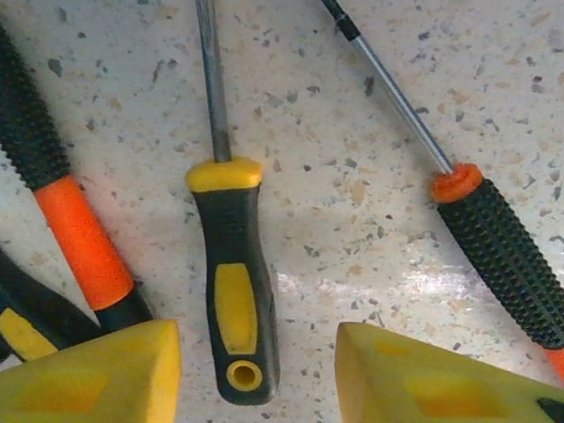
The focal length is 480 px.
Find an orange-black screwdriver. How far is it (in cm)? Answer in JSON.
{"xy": [500, 248], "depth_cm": 9.9}
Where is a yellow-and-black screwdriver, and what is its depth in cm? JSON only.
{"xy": [223, 184], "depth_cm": 10.4}
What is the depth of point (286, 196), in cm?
11.4
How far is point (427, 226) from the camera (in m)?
0.112
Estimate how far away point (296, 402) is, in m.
0.129
